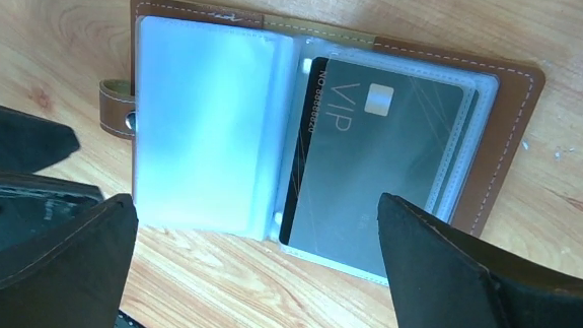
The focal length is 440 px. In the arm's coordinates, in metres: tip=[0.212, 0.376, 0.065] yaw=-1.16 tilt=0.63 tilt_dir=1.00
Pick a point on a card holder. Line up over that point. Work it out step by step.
Card holder: at (288, 117)
Where the gripper would land: (277, 165)
Error right in the picture ≈ 0.004 m
Error up in the picture ≈ 0.021 m
Picture right, in the arm's axes = (cos(yaw), sin(yaw)) = (cos(-1.16), sin(-1.16)) = (0.399, -0.917)
Picture up, in the arm's axes = (-sin(yaw), cos(yaw)) = (0.917, 0.399)
Move = error right × picture right + error up × picture up = 0.004 × (0.399, -0.917) + 0.021 × (0.917, 0.399) = (0.021, 0.005) m
Goal = tip + move = (0.212, 0.376) + (0.021, 0.005) = (0.233, 0.381) m
Length of the move = √(0.021² + 0.005²) = 0.022 m
Lined up before moving (within 0.02 m)? 0.022 ≥ 0.02, so no
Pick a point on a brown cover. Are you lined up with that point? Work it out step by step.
Brown cover: at (518, 74)
Where the gripper would land: (277, 165)
Error right in the picture ≈ 0.083 m
Error up in the picture ≈ 0.041 m
Picture right, in the arm's axes = (cos(yaw), sin(yaw)) = (cos(-1.16), sin(-1.16)) = (0.399, -0.917)
Picture up, in the arm's axes = (-sin(yaw), cos(yaw)) = (0.917, 0.399)
Move = error right × picture right + error up × picture up = 0.083 × (0.399, -0.917) + 0.041 × (0.917, 0.399) = (0.071, -0.060) m
Goal = tip + move = (0.212, 0.376) + (0.071, -0.060) = (0.283, 0.316) m
Length of the move = √(0.071² + (-0.060)²) = 0.093 m
Lined up (within 0.02 m)? 0.093 ≥ 0.02, so no
